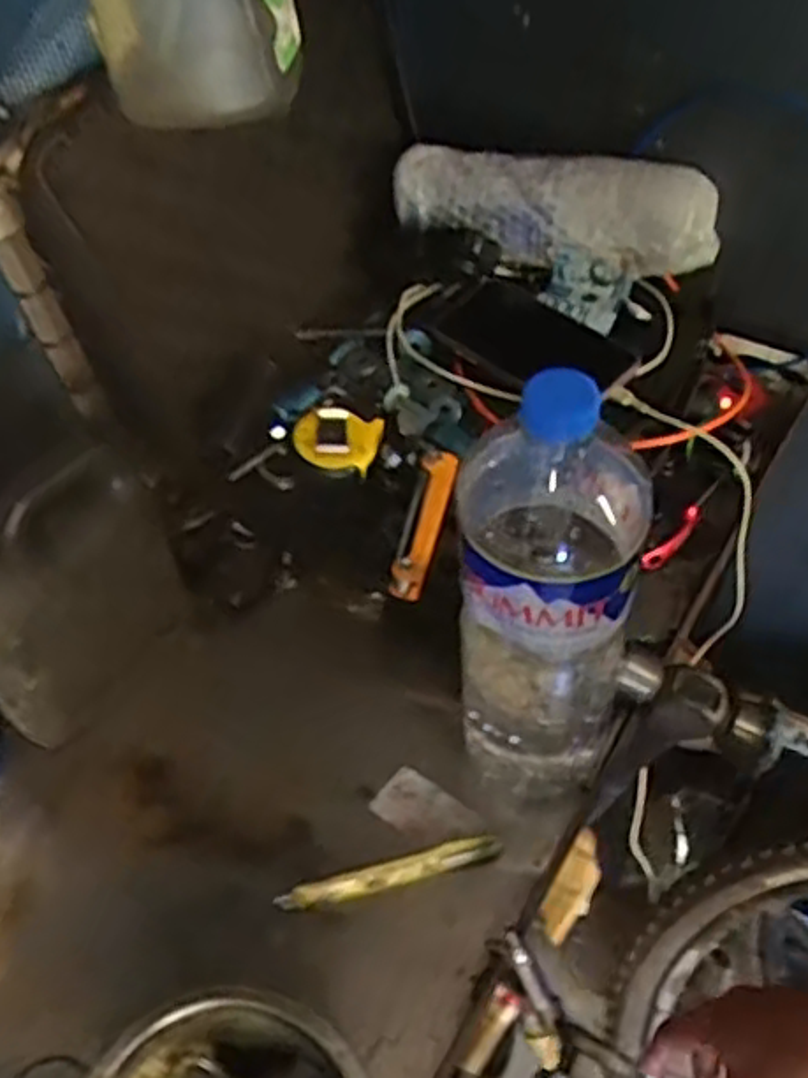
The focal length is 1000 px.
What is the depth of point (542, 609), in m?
0.47
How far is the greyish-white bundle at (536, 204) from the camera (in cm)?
78.0
